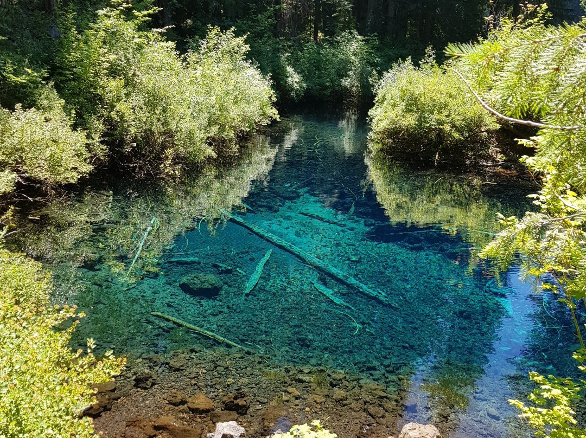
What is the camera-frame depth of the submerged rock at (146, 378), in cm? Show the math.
Edge pixels: (133, 379), (155, 379)
True size across the view ≈ 24.8 cm
Size in pixels = 155 - 133 = 22 px
Focal length ≈ 420 px
Distance from the camera = focal length * true size / size in pixels = 420 * 24.8 / 22 = 473.5 cm
